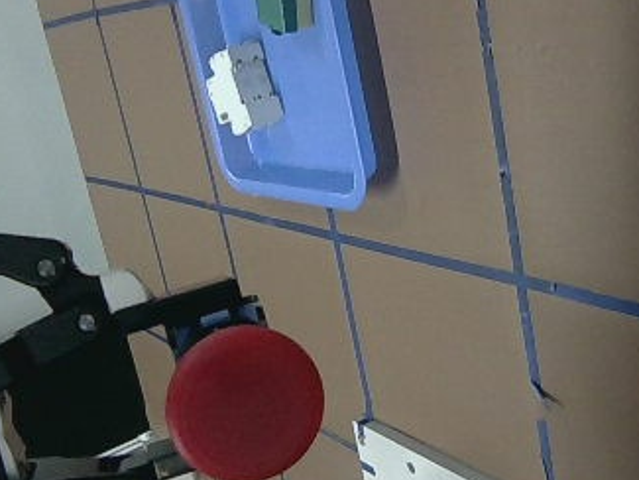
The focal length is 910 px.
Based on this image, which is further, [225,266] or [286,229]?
[225,266]

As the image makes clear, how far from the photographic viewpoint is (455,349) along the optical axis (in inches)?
29.26

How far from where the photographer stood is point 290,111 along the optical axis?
33.14 inches

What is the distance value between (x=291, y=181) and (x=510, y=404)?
0.291 m

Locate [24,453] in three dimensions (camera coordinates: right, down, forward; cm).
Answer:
(-9.2, 6.6, 29.1)

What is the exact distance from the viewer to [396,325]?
808mm

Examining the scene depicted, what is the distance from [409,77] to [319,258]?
0.841 feet

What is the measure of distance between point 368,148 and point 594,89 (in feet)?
0.744

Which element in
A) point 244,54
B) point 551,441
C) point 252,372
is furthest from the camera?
point 244,54

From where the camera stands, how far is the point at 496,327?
0.688m

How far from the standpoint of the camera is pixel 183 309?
27.9cm

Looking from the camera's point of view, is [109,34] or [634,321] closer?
[634,321]

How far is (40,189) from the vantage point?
2.040m

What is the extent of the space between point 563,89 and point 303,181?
1.062ft

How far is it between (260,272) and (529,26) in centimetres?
51.3

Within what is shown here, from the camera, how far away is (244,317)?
10.86 inches

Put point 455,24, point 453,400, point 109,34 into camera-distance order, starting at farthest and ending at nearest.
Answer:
point 109,34
point 453,400
point 455,24

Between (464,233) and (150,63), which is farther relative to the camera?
(150,63)

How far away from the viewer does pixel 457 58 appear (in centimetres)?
62.9

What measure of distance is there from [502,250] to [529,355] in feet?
0.264

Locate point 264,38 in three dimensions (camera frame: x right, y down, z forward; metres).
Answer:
(-0.051, -0.186, 0.841)

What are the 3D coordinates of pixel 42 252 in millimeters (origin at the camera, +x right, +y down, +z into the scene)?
(-83, 4, 278)

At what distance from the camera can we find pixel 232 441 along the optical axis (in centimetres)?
24.9
